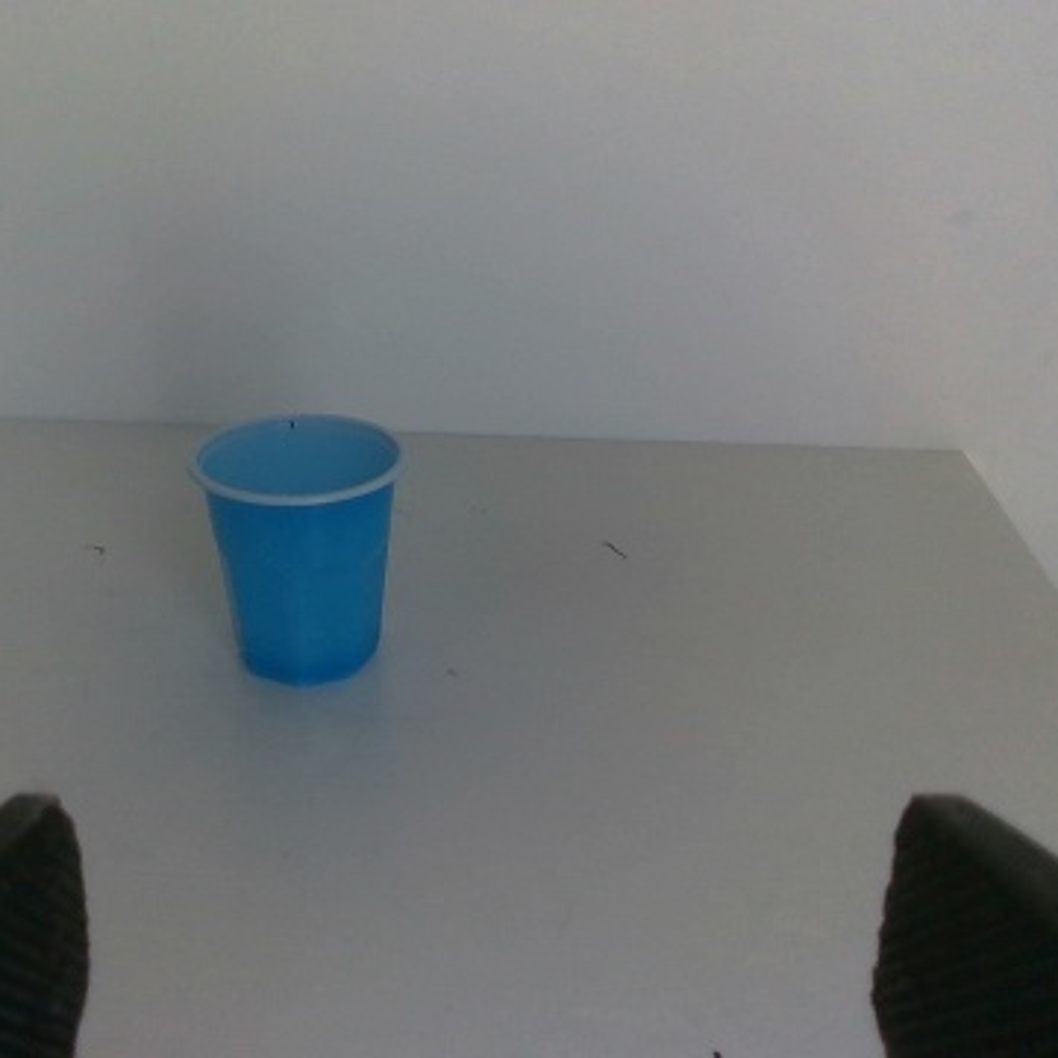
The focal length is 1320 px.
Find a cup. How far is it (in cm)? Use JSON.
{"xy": [298, 551], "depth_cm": 41.4}
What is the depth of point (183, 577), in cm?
52.1
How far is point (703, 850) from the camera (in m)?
0.38
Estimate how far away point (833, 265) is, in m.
0.59
